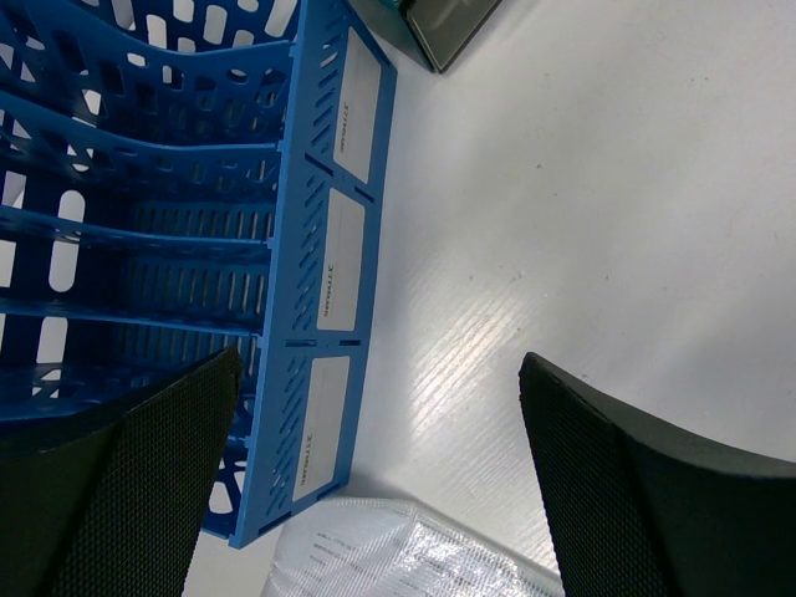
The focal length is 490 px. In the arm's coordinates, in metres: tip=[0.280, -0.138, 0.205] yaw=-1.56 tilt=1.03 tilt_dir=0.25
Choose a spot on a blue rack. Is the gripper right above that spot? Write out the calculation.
Blue rack: pixel (147, 199)
Going straight down, the gripper lands at: (496, 357)
Gap right in the picture ~ -0.305 m
Gap up in the picture ~ 0.137 m
Picture right, in the arm's axes = (cos(yaw), sin(yaw)) = (cos(-1.56), sin(-1.56)) = (0.011, -1.000)
Picture up, in the arm's axes = (-sin(yaw), cos(yaw)) = (1.000, 0.011)
Move = gap right * picture right + gap up * picture up = -0.305 * (0.011, -1.000) + 0.137 * (1.000, 0.011) = (0.134, 0.307) m
New position = tip + move = (0.280, -0.138) + (0.134, 0.307) = (0.414, 0.169) m
Distance to move = sqrt(0.134**2 + 0.307**2) = 0.335 m
Lined up (within 0.02 m)? 0.335 >= 0.02, so no
